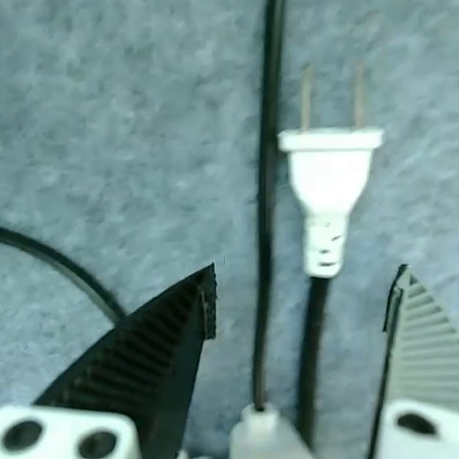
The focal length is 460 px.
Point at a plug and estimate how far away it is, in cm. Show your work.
Pixel: (328, 159)
Edge pixels: (288, 157), (366, 182)
Apparent size = √((366 - 288)² + (182 - 157)²) = 82 px
Real size ≈ 1.9 cm
Depth = focal length × real size / apparent size = 460 × 1.9 / 82 = 10.7 cm
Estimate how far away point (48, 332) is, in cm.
14.4
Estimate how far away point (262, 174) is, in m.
0.120
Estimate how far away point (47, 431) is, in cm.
7.0
